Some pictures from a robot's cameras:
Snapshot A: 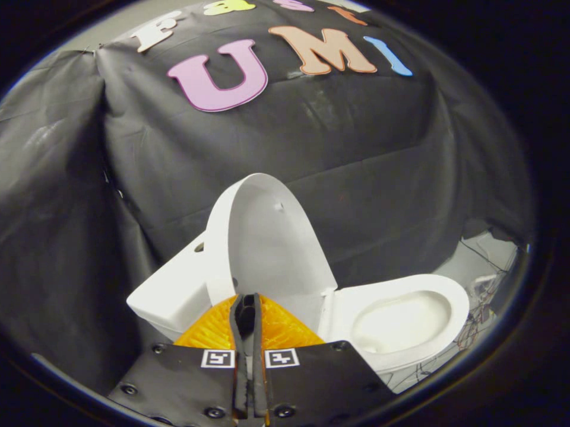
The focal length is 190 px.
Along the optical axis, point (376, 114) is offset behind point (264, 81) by 8.7 centimetres.
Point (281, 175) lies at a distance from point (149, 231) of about 46.0 centimetres.
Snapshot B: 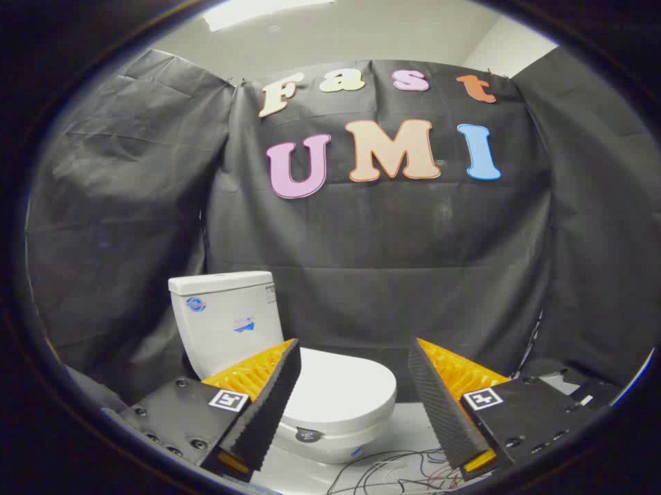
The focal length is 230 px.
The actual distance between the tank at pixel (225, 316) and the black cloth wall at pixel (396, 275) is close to 60.0 centimetres.
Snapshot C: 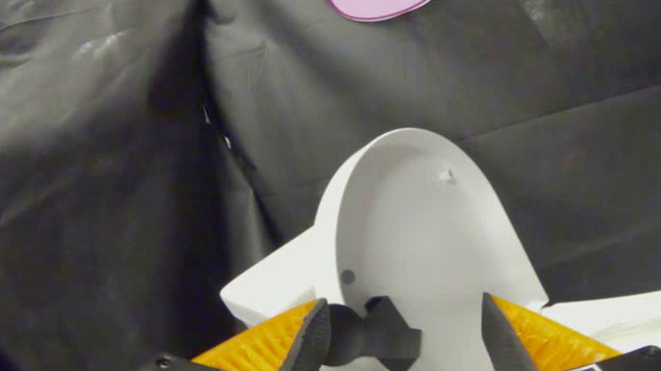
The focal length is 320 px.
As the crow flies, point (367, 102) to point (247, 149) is 28.1 centimetres.
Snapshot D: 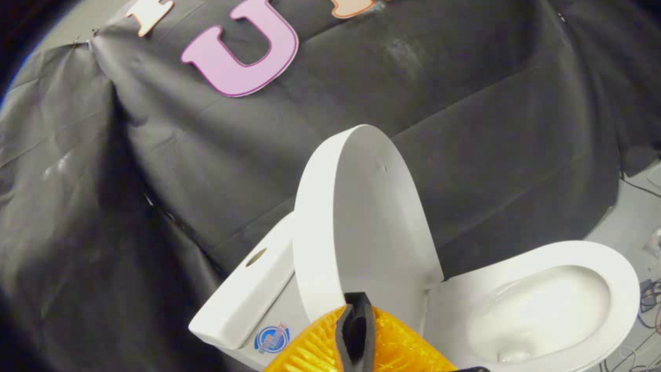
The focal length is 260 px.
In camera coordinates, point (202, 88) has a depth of 57.3 centimetres.
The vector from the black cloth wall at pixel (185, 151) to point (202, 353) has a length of 56.6 centimetres.
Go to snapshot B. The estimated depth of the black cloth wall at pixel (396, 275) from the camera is 79.9 centimetres.
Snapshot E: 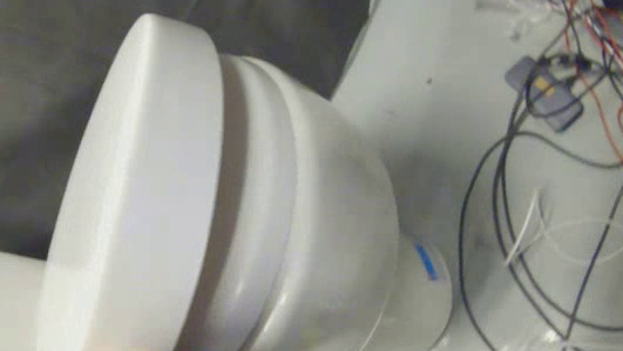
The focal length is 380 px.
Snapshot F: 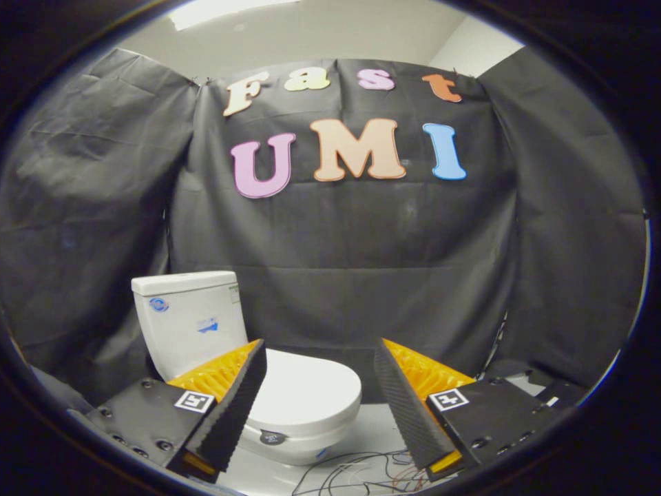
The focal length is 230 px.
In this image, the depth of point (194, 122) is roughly 84.1 centimetres.
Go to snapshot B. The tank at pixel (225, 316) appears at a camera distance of 55.9 centimetres.
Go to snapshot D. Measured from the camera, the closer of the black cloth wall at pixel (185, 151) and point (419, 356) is point (419, 356).
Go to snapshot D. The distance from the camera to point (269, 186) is 63.8 centimetres.
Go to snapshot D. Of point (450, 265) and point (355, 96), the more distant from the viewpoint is point (450, 265).
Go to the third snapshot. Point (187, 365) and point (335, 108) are 60.1 centimetres apart.
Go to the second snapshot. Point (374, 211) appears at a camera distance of 80.4 centimetres.
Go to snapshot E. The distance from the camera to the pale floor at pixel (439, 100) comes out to 59.7 centimetres.
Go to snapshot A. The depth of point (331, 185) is 60.5 centimetres.
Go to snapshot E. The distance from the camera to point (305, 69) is 75.4 centimetres.
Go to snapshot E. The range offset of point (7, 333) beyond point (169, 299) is 20.7 centimetres.
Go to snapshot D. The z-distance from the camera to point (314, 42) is 52.6 centimetres.
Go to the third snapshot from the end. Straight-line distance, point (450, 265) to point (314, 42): 80.6 centimetres.
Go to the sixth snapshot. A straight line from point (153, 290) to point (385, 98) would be 116.0 centimetres long.
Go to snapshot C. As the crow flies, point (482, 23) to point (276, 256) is 55.6 centimetres.
